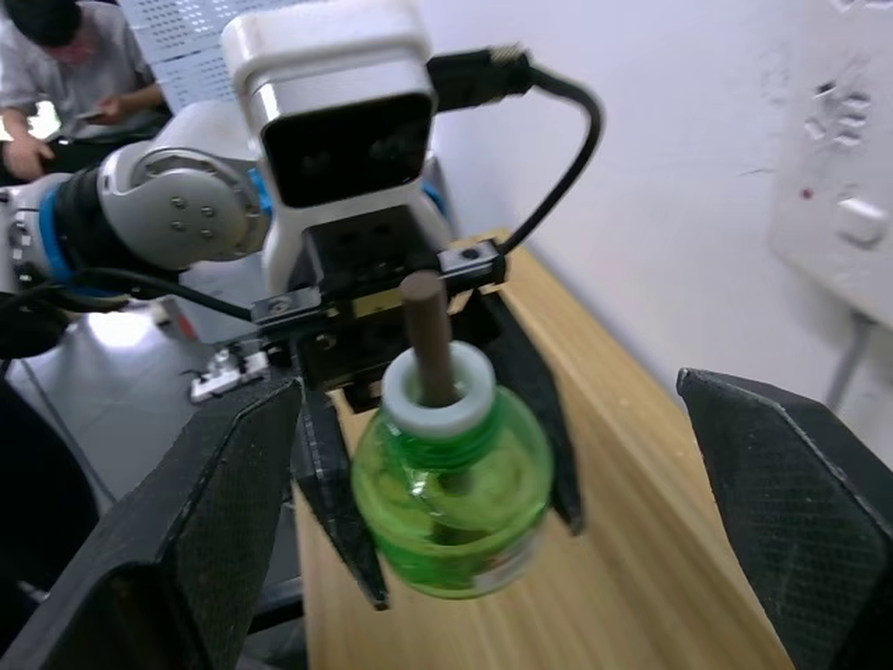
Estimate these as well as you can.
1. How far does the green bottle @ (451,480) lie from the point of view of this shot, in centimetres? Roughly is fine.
Close to 12 centimetres.
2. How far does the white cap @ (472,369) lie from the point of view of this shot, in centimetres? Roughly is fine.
Close to 11 centimetres.
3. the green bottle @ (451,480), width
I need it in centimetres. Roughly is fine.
It's about 5 centimetres across.
